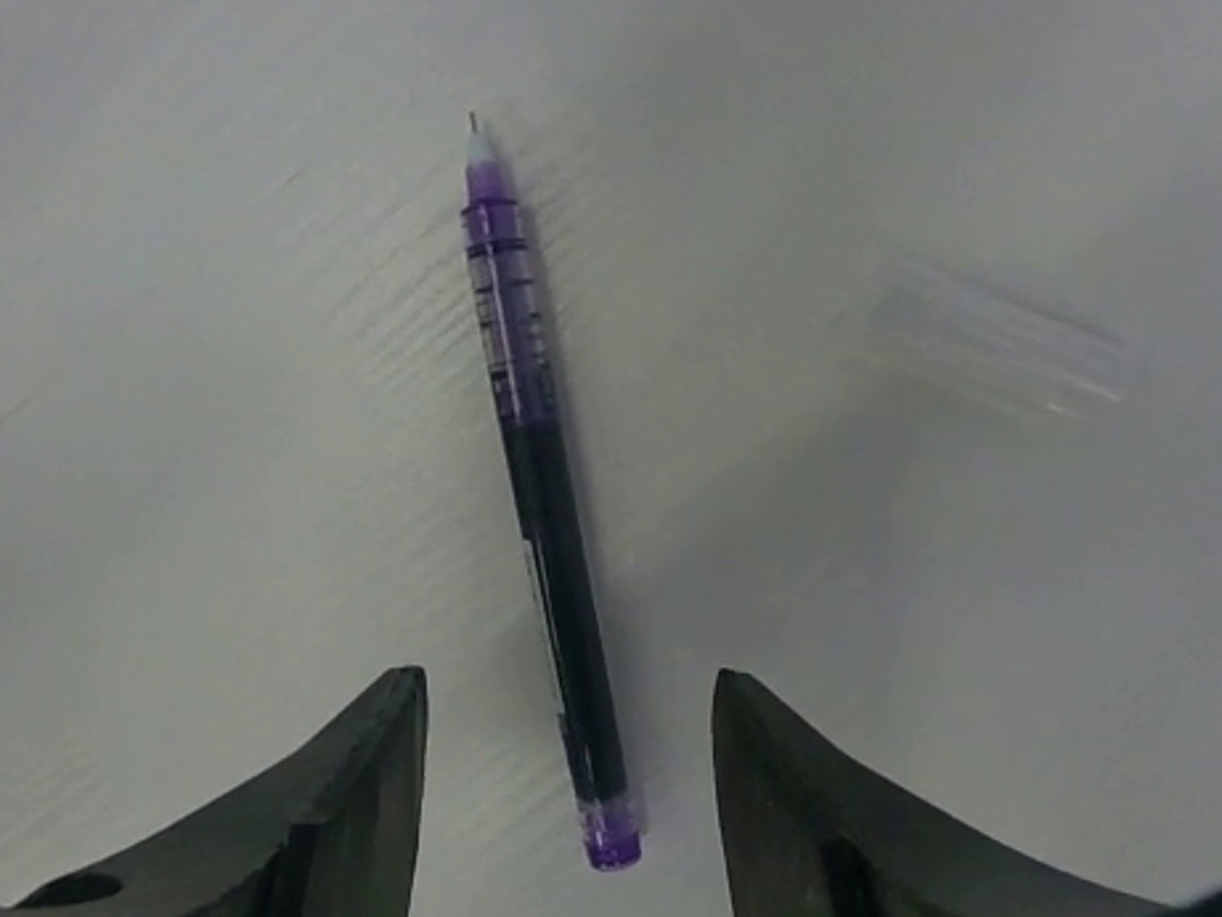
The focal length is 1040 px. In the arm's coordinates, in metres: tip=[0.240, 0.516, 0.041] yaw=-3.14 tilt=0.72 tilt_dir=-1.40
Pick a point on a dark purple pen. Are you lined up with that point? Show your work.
Dark purple pen: at (502, 271)
Where the gripper would land if lowered vertically: (586, 656)
Error right in the picture ≈ -0.013 m
Error up in the picture ≈ 0.060 m
Picture right, in the arm's axes = (cos(yaw), sin(yaw)) = (cos(-3.14), sin(-3.14)) = (-1.000, -0.002)
Picture up, in the arm's axes = (-sin(yaw), cos(yaw)) = (0.002, -1.000)
Move = error right × picture right + error up × picture up = -0.013 × (-1.000, -0.002) + 0.060 × (0.002, -1.000) = (0.013, -0.060) m
New position = tip + move = (0.240, 0.516) + (0.013, -0.060) = (0.253, 0.456) m
Length of the move = √(0.013² + (-0.060)²) = 0.061 m
Lined up (within 0.02 m)? 0.061 ≥ 0.02, so no
